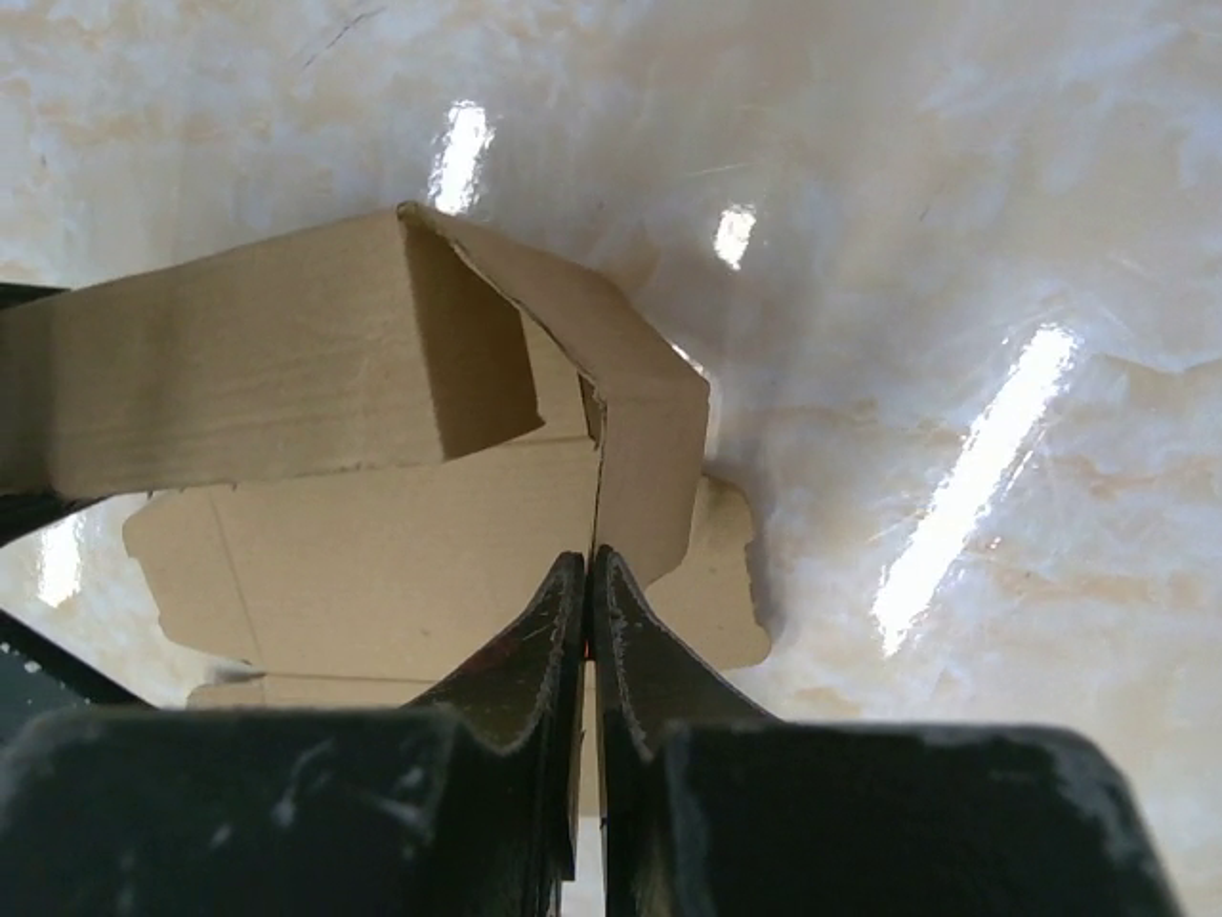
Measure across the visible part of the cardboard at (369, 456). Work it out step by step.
Actual size ≈ 16.7 cm
Opposite edges: (64, 490), (706, 420)
Size in the image = √((706 - 64)² + (490 - 420)²) = 646 px
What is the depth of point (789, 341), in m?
0.209
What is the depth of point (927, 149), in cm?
18.5
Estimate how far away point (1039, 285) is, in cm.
18.5
